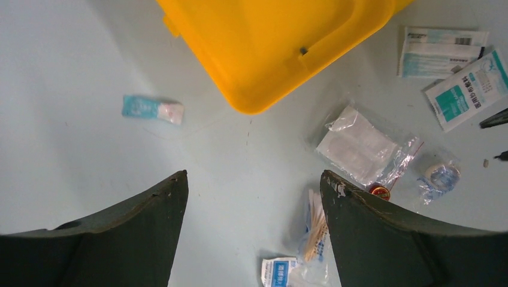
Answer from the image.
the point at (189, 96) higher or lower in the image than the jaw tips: Higher.
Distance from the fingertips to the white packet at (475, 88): 334mm.
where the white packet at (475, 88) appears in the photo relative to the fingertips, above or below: Above.
